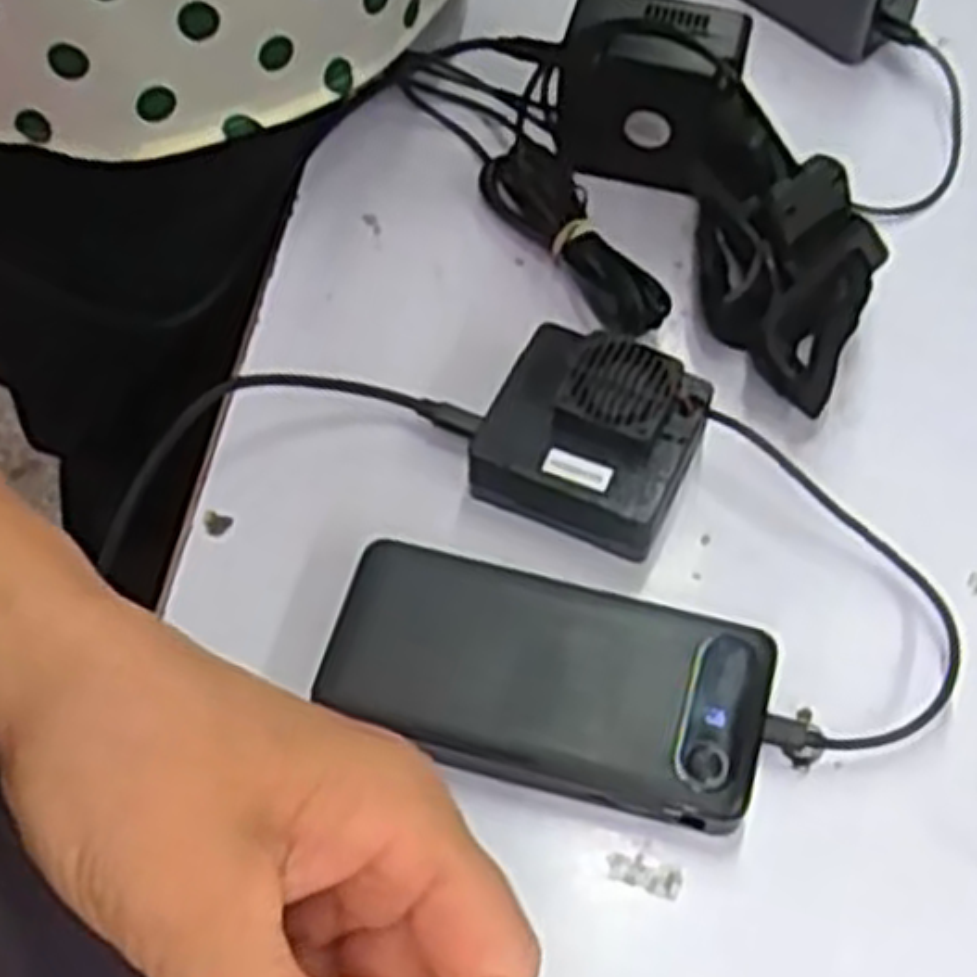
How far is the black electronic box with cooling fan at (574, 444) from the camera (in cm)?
53.1
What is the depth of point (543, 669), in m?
0.469
